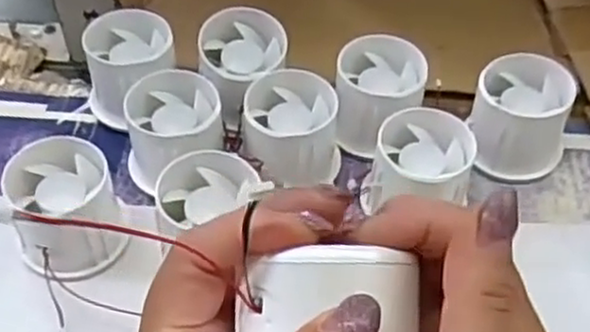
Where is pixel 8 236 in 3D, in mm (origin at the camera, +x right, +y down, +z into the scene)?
(-150, 37, 379)

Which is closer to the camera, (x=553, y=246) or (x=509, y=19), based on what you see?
(x=553, y=246)

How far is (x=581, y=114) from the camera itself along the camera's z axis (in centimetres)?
45.0

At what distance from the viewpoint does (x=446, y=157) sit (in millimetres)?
385

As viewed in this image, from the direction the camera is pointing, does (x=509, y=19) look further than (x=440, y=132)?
Yes

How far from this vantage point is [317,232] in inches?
8.33

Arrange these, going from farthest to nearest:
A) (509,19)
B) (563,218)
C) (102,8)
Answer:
(509,19) > (102,8) > (563,218)

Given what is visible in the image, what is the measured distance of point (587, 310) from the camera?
1.173 feet

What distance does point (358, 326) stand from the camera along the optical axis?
19.6 centimetres

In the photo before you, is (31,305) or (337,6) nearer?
(31,305)

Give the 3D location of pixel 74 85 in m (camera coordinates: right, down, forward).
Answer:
(-0.141, -0.051, 0.469)

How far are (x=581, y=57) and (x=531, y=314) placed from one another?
306mm

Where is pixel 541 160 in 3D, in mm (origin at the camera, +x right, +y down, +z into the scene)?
(142, -3, 419)

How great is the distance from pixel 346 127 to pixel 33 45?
0.223 meters

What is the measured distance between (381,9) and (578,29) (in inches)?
5.40

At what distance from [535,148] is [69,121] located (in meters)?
0.276

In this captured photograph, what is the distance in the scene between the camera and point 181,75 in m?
0.407

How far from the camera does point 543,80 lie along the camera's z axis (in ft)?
1.358

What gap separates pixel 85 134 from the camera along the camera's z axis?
44.2 centimetres

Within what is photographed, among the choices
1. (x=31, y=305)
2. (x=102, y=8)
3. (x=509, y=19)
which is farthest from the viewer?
(x=509, y=19)

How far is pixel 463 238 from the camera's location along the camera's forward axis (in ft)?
0.668

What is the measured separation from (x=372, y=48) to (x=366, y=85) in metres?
0.024

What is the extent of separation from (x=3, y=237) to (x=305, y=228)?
0.230 m
